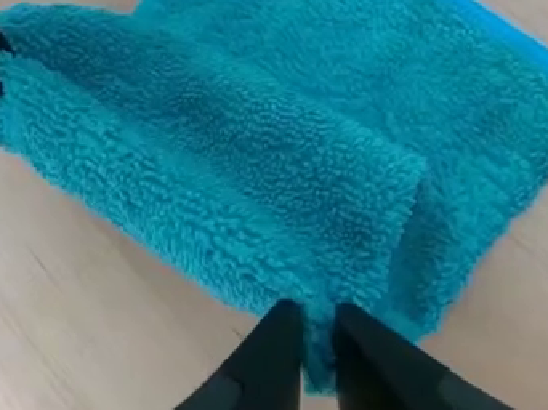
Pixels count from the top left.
Operator question: how far should I jog the arm left/right and up/down to center on the teal towel at pixel <311, 124>? Left: 0.2 centimeters; up: 3.4 centimeters.
Approach-axis distance from fingertips to the teal towel at pixel <311, 124>, please. Approximately 5.0 centimeters.
